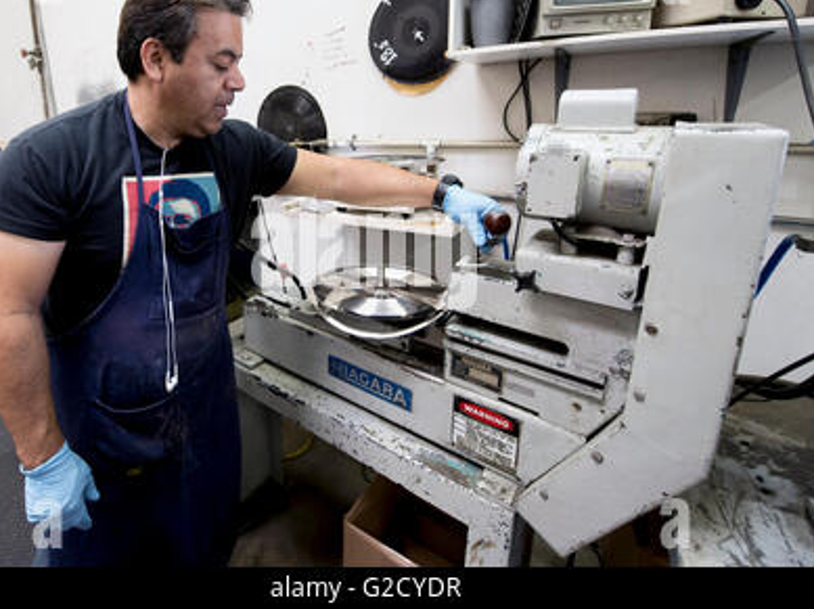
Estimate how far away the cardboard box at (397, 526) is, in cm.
139.6
